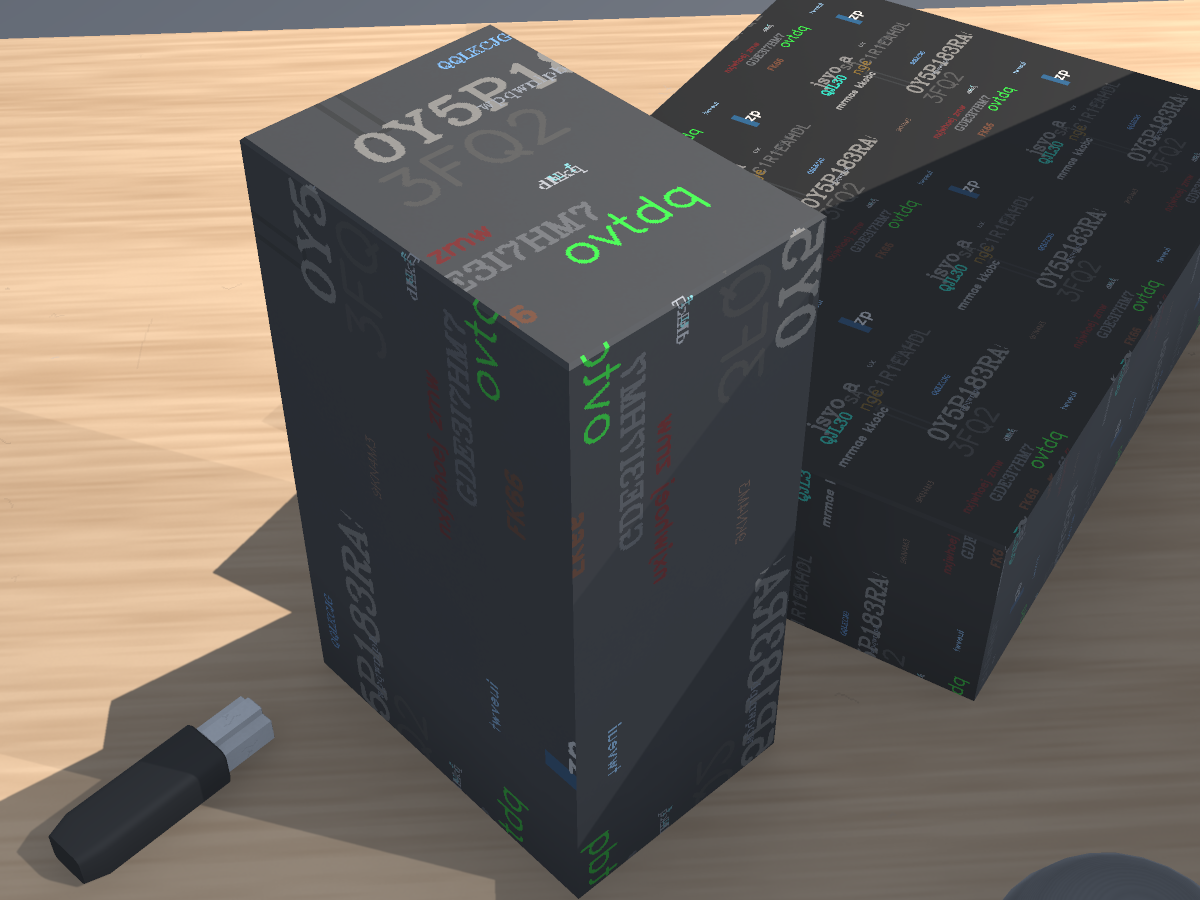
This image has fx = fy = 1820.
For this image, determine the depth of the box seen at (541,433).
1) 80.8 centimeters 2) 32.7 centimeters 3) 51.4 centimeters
2)
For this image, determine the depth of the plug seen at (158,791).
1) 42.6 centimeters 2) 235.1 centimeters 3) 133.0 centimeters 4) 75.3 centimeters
1)
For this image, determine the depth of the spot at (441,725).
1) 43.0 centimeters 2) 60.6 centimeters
1)
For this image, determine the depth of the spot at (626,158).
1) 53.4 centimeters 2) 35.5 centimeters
2)
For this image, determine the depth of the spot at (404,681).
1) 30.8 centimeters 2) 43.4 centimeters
2)
